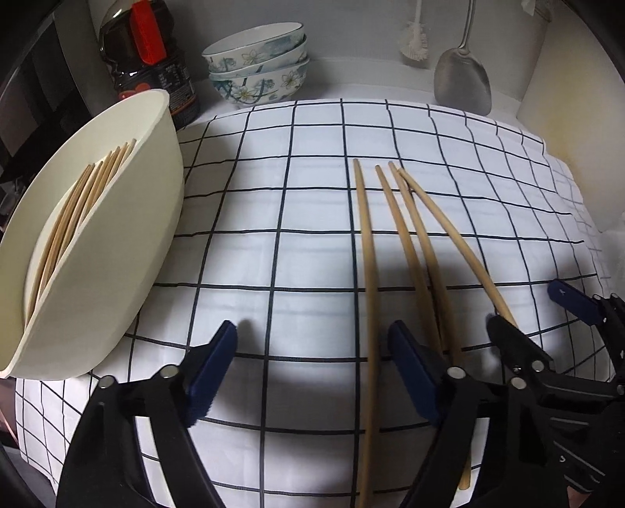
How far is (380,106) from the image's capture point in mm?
199

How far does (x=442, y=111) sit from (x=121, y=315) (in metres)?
0.33

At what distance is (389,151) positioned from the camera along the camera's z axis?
18.7cm

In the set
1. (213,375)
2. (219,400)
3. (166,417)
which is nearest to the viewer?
(166,417)

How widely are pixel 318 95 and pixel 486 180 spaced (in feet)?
0.74

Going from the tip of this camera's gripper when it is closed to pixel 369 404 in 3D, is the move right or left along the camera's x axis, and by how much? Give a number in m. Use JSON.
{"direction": "right", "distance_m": 0.029}

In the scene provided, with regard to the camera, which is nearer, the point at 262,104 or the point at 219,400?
the point at 219,400

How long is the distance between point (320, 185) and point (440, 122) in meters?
0.16

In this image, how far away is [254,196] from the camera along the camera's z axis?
16.8 cm

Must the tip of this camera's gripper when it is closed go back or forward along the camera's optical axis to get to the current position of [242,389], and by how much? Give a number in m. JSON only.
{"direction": "back", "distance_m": 0.022}

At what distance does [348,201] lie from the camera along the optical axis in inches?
6.42

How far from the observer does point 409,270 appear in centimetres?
13.6

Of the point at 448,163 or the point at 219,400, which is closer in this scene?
the point at 219,400

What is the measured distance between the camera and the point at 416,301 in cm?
12.7

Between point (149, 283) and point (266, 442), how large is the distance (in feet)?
0.37

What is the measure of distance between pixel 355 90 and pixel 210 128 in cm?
20.0

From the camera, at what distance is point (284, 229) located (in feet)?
0.50

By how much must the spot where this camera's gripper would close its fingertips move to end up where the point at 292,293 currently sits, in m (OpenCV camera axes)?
(-0.011, -0.017, 0.003)

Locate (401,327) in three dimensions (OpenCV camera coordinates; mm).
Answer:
(41, 30, 101)

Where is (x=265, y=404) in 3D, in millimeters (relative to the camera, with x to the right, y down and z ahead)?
(-24, 72, 105)

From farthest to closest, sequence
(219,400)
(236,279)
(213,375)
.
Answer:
1. (236,279)
2. (219,400)
3. (213,375)

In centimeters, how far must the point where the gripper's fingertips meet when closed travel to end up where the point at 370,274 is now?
4.4

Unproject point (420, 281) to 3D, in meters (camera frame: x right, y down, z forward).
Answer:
(0.062, 0.011, 0.129)

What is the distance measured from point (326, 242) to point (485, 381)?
0.433ft

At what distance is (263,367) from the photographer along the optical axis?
0.11m

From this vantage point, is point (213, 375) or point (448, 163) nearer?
point (213, 375)

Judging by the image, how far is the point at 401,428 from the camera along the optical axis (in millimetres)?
95
